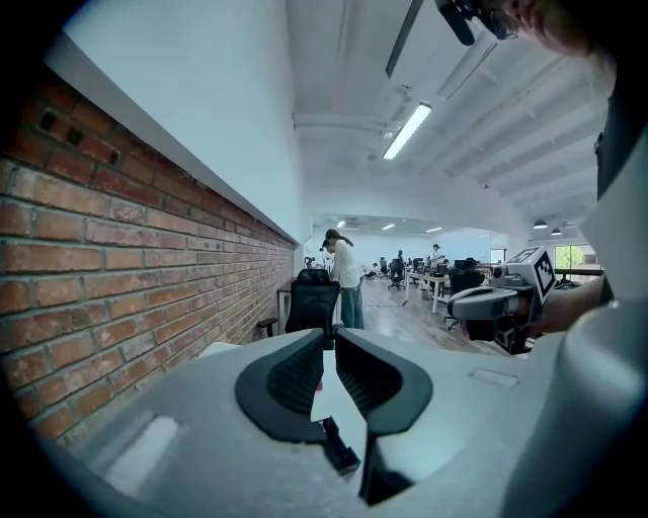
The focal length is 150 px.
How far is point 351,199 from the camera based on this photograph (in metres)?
3.20

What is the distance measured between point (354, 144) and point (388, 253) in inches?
147.18

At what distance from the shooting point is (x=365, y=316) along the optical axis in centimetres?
288.4

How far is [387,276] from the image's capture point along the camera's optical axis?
5.03 meters

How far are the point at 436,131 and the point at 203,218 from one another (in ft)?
11.38

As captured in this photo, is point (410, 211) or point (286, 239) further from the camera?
point (410, 211)

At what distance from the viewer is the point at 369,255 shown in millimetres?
5033

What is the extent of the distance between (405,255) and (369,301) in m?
2.42

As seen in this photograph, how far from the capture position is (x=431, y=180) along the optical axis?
130.16 inches

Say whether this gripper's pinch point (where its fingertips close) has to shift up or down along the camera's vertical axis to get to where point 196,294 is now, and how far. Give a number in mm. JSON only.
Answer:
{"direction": "down", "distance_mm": 103}

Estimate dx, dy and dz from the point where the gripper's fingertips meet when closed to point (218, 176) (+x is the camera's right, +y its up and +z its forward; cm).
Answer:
(-37.6, 32.7, 31.6)

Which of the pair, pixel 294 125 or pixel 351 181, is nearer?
pixel 294 125

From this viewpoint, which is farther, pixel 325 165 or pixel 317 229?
pixel 317 229

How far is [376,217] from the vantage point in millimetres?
3350

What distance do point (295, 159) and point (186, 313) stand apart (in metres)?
2.16

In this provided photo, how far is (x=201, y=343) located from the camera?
1.583 ft

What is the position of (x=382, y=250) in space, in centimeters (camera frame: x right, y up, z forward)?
(194.9, 18.9, 504.0)

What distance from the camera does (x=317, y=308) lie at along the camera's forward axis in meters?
1.42

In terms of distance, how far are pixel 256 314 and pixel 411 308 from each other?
330.8 centimetres

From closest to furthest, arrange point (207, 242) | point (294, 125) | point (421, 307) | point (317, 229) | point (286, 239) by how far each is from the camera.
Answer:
point (207, 242), point (294, 125), point (286, 239), point (421, 307), point (317, 229)

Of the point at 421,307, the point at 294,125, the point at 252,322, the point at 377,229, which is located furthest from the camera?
the point at 377,229

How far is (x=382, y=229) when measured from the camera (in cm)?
489.8

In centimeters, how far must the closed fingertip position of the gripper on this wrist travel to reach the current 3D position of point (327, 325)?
138.3

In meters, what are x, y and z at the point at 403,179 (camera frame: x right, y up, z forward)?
(1.901, 1.862, 3.252)

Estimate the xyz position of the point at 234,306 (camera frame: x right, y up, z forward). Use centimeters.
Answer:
(-53.1, -29.4, 79.3)

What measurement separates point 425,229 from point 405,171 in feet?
7.83

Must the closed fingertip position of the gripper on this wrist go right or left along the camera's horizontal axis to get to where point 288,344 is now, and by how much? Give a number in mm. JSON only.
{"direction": "left", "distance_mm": 31}
